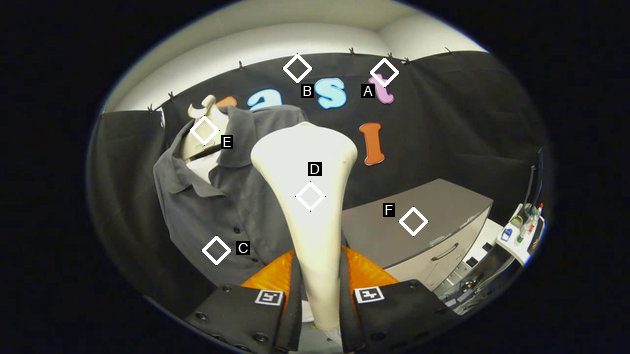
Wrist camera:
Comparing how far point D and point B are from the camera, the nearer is point D.
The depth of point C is 29.7 centimeters.
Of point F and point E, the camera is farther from point F.
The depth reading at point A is 93.0 centimeters.
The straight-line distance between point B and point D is 114.6 centimeters.
